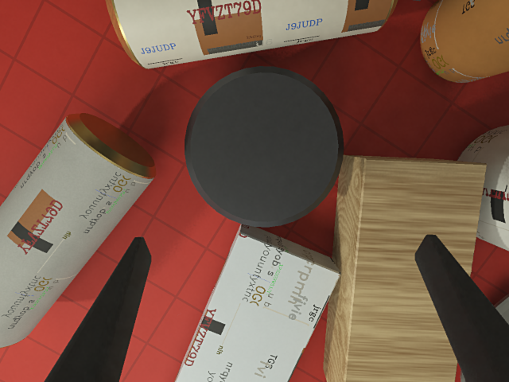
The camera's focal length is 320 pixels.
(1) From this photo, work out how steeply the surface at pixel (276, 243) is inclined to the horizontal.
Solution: 89°
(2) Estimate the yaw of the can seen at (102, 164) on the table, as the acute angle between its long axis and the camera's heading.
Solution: 38°
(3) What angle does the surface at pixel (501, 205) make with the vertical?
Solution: 0°
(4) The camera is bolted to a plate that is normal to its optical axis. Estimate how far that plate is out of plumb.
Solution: 82°
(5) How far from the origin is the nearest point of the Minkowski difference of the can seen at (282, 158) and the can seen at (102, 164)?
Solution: 2.0 centimetres
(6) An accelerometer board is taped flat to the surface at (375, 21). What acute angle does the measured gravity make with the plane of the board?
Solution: 16°
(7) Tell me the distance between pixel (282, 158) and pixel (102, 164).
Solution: 8.8 centimetres
